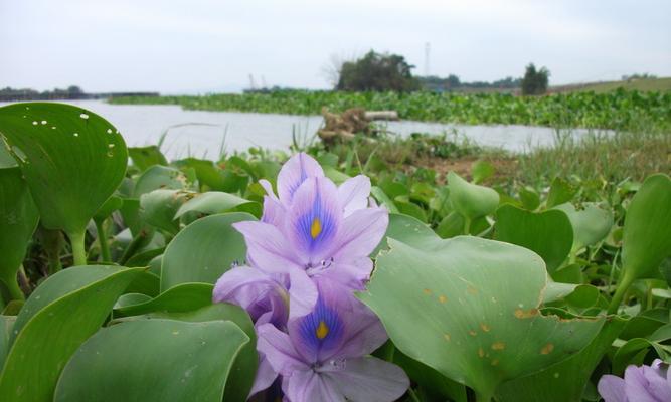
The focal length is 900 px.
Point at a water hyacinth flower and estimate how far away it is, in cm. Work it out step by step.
Pixel: (307, 237)
Endpoints: (214, 299), (369, 185)
Apparent size = sqrt((369 - 214)^2 + (299 - 185)^2) = 192 px
True size ≈ 10.2 cm
Distance = focal length * true size / apparent size = 900 * 10.2 / 192 = 47.8 cm
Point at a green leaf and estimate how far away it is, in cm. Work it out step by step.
Pixel: (472, 311)
Endpoints: (373, 278), (582, 347)
Apparent size = sqrt((582 - 373)^2 + (347 - 278)^2) = 220 px
True size ≈ 11.4 cm
Distance = focal length * true size / apparent size = 900 * 11.4 / 220 = 46.6 cm
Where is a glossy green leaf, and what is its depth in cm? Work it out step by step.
Pixel: (170, 300)
Endpoints: (115, 311), (211, 292)
Apparent size = sqrt((211 - 115)^2 + (311 - 292)^2) = 98 px
True size ≈ 5.4 cm
Distance = focal length * true size / apparent size = 900 * 5.4 / 98 = 49.6 cm
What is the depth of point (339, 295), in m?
0.474
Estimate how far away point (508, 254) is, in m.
0.495
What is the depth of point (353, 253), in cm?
48.2
